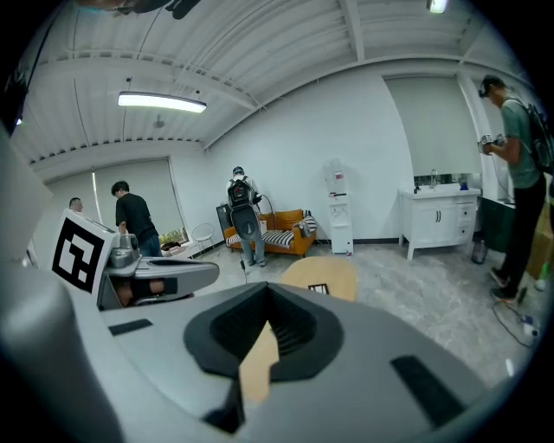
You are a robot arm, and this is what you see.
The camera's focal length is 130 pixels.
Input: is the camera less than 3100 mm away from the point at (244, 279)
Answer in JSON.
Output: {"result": true}
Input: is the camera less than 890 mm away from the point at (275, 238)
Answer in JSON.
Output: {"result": false}
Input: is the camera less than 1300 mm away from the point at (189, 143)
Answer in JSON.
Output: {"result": false}
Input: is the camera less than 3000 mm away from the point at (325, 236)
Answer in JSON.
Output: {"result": true}
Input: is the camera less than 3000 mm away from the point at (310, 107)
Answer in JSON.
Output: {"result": true}
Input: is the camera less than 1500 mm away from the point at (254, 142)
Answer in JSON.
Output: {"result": false}
